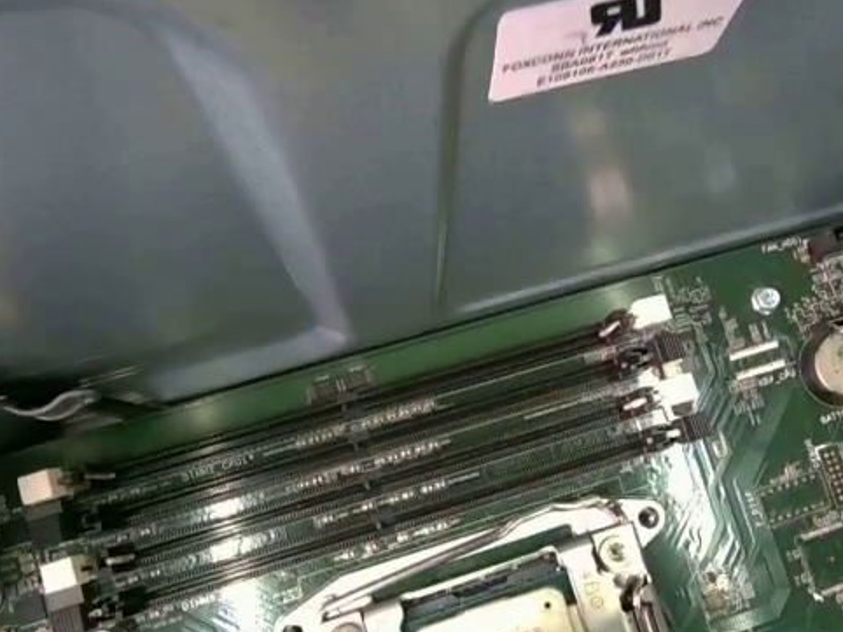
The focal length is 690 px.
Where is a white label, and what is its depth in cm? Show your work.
Pixel: (642, 25)
Opposite edges: (493, 59), (742, 1)
Size in the image = sqrt((742 - 493)**2 + (59 - 1)**2) = 256 px
True size ~ 3.0 cm
Distance = focal length * true size / size in the image = 690 * 3.0 / 256 = 8.1 cm
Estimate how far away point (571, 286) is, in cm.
18.3
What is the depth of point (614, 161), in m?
0.115
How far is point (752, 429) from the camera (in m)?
0.188
